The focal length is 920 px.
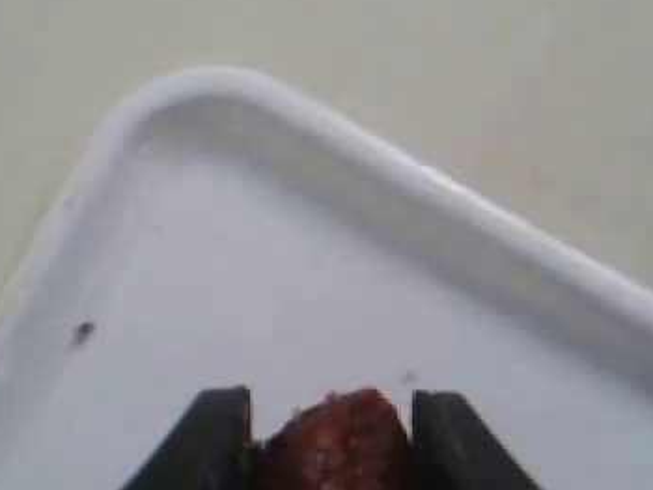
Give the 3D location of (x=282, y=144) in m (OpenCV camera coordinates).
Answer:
(-0.010, -0.022, 0.204)

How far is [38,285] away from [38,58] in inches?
2.09

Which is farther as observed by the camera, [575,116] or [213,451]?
[575,116]

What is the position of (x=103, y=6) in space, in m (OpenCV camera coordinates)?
(-0.051, -0.055, 0.211)

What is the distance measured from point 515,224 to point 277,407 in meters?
0.067

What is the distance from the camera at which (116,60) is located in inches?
8.30

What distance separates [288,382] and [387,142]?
5.9cm

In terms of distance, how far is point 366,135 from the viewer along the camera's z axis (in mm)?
197

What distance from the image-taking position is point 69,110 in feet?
0.696

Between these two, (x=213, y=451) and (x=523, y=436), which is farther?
(x=523, y=436)

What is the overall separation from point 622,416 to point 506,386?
0.025 meters

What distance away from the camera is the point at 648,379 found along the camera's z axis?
0.200 meters

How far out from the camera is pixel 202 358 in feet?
0.687

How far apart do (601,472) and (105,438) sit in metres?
0.111

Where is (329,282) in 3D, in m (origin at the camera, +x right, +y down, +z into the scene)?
(0.001, 0.008, 0.206)

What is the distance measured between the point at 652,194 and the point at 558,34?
0.041 metres

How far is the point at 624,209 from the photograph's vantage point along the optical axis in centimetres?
20.2

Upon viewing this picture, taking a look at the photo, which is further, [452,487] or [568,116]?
[568,116]

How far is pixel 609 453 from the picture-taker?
0.203 metres

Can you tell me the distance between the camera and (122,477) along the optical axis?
21.2 cm

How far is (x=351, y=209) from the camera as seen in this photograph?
20.5 cm
